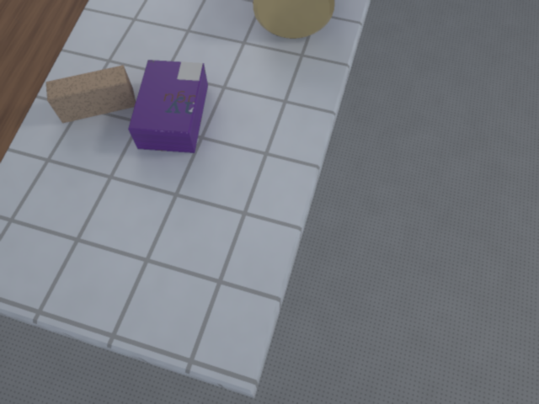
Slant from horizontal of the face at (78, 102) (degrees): 90
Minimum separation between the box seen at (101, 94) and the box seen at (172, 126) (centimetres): 1.0
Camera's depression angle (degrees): 63
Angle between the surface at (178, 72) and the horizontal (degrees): 0
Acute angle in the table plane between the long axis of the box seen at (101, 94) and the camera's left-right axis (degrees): 16
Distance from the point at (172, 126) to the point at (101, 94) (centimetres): 6.7
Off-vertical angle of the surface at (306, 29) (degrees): 0
